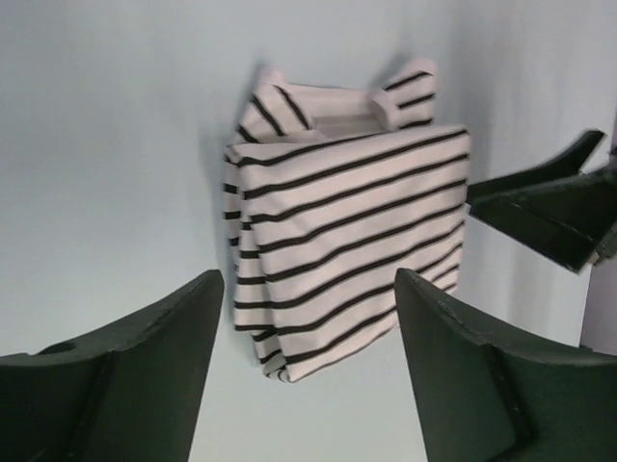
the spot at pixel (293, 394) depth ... 0.303 m
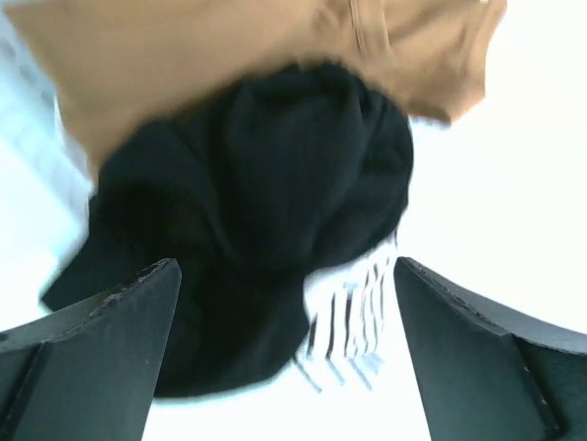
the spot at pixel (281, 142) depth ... 0.219 m
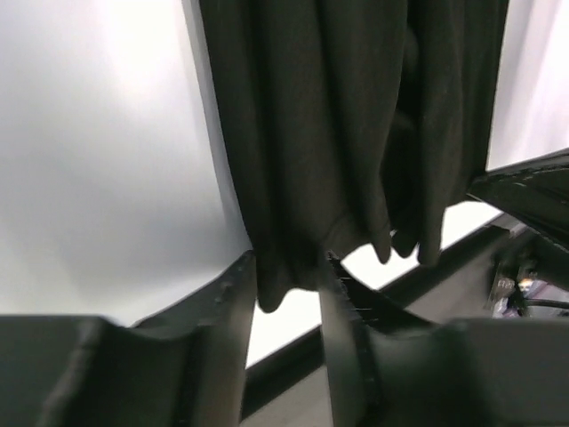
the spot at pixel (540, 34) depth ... 0.241 m
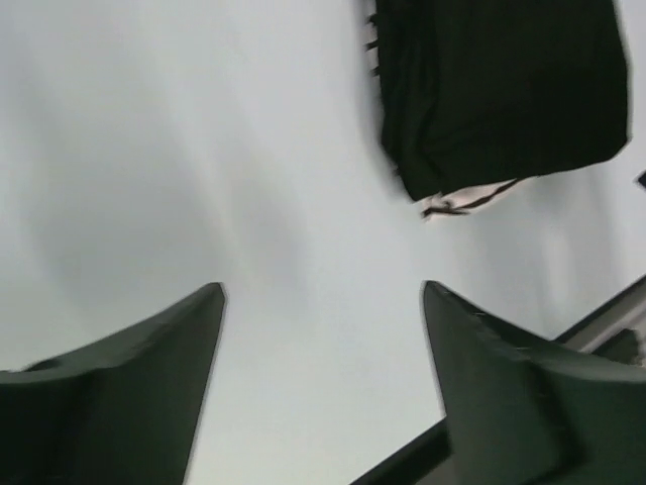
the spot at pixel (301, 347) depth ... 0.271 m
